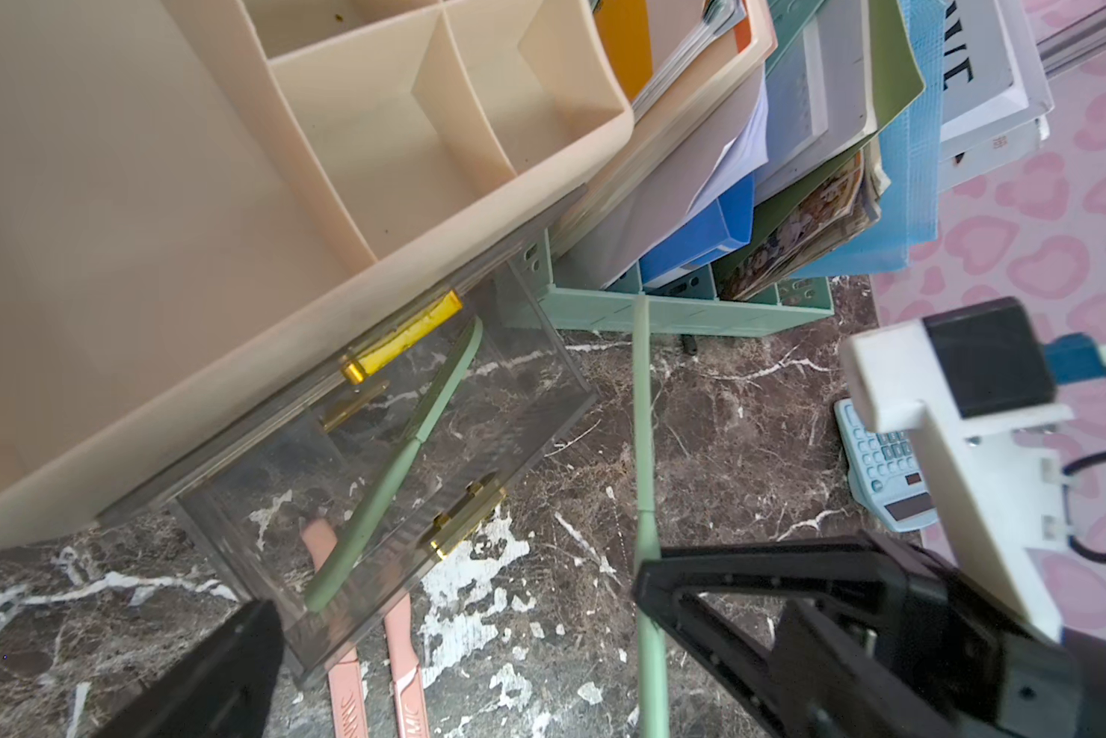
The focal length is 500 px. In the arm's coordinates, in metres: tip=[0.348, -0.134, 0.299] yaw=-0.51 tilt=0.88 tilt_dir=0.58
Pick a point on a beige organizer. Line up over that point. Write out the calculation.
Beige organizer: at (190, 120)
Spot straight below the gripper: (320, 535)
Error right in the picture ≈ -0.075 m
Error up in the picture ≈ 0.115 m
Picture right, in the arm's axes = (cos(yaw), sin(yaw)) = (cos(-0.51), sin(-0.51)) = (0.873, -0.488)
Picture up, in the arm's axes = (-sin(yaw), cos(yaw)) = (0.488, 0.873)
Move = error right × picture right + error up × picture up = -0.075 × (0.873, -0.488) + 0.115 × (0.488, 0.873) = (-0.009, 0.137) m
New position = tip + move = (0.348, -0.134) + (-0.009, 0.137) = (0.339, 0.003) m
Length of the move = √((-0.009)² + 0.137²) = 0.137 m
Lined up to begin with (within 0.02 m)? 0.137 ≥ 0.02, so no
